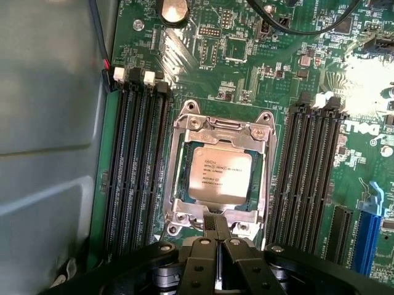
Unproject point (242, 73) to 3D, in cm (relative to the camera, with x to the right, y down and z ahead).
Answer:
(3.4, -5.6, 17.7)

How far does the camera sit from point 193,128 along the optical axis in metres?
0.17

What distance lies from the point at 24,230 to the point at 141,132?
9.2 cm

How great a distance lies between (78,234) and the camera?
0.18 meters

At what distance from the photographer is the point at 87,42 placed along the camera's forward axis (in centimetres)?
14.5

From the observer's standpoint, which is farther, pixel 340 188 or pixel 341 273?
pixel 340 188

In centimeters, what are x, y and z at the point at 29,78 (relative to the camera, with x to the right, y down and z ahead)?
(-7.1, -3.1, 10.2)

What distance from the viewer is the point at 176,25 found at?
173 mm

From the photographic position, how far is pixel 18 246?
112 mm

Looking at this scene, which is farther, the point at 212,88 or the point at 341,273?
the point at 212,88

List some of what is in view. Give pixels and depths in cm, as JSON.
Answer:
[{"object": "cpu", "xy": [219, 175], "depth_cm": 17.4}, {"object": "grey case wall", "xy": [49, 123], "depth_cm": 12.1}]

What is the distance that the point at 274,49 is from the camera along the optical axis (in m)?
0.18

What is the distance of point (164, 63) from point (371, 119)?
0.16 meters

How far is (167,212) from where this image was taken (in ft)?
0.60

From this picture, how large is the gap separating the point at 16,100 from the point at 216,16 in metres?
0.14

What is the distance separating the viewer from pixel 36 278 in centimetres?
13.3

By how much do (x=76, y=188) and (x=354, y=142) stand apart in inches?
7.98
